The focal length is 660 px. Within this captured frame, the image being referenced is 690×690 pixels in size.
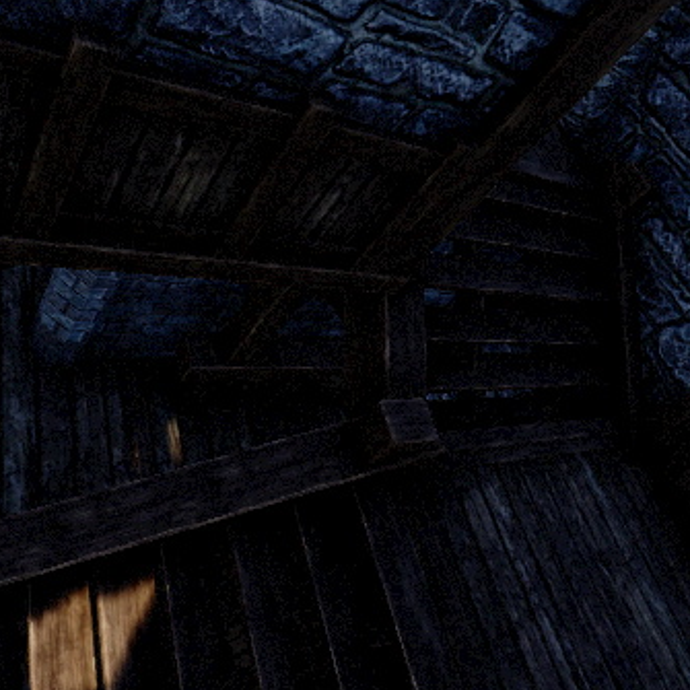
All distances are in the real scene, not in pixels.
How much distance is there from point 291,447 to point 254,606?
91 cm

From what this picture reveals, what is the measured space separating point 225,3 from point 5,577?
338 centimetres

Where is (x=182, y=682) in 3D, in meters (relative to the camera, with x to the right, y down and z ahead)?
(-0.90, 1.81, 3.93)

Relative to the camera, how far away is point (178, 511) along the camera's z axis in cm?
415

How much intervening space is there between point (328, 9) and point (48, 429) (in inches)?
215

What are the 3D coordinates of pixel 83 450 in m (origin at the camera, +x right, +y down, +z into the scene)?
(-2.60, 0.99, 6.74)

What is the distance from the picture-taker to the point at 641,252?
6.55m

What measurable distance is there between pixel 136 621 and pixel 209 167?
2.73m

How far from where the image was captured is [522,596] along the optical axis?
190 inches

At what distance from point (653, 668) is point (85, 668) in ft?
12.7

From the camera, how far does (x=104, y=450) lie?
6851 millimetres

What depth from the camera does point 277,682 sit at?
3.95 meters

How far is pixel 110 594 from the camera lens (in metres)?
4.13

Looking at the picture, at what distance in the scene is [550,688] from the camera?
455 cm

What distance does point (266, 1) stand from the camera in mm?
2410

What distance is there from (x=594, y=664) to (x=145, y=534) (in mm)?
3144

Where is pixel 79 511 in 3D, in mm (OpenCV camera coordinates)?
(-1597, 963, 4125)

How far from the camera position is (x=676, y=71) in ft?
20.3
